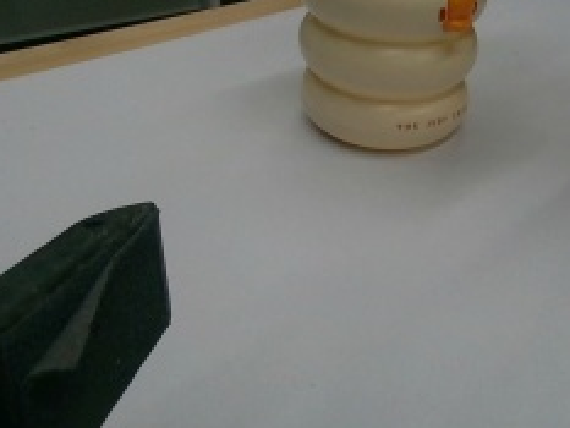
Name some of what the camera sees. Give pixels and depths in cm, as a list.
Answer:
- cream ringed cup [392,33]: 25.4 cm

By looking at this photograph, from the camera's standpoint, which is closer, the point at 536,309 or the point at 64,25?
the point at 536,309

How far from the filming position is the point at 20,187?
0.945ft

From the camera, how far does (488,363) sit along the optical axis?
0.192 metres

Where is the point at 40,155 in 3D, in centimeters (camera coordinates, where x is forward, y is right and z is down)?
(31.0, -13.0, -3.2)

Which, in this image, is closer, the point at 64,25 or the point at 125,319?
the point at 125,319

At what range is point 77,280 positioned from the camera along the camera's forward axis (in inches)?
2.78

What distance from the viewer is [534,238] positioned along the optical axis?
0.244m

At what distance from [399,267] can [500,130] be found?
144 mm

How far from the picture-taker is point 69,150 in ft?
1.031

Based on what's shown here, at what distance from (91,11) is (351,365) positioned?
1695mm

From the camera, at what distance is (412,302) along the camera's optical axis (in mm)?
217

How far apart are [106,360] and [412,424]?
13.1cm

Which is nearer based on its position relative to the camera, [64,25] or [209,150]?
[209,150]

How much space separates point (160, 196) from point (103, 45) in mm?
263

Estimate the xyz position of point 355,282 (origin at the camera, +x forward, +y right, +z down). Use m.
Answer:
(0.228, 0.031, 0.029)

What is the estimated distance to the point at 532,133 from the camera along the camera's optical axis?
31.8cm

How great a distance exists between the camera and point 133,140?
0.322 meters
